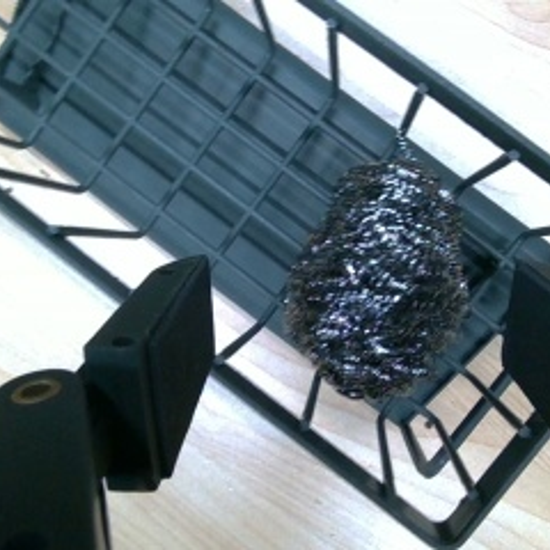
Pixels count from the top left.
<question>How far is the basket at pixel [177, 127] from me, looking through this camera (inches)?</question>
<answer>Looking through the camera, the basket at pixel [177, 127] is about 7.7in away.</answer>
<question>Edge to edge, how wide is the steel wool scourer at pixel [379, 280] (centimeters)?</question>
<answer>Width-wise, the steel wool scourer at pixel [379, 280] comes in at 5.8cm.</answer>
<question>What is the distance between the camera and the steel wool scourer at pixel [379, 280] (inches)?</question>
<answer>The steel wool scourer at pixel [379, 280] has a depth from the camera of 5.0in.</answer>
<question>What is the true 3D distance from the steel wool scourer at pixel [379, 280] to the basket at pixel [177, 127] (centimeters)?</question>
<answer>The estimated distance from the basket at pixel [177, 127] to the steel wool scourer at pixel [379, 280] is 11.6cm.</answer>
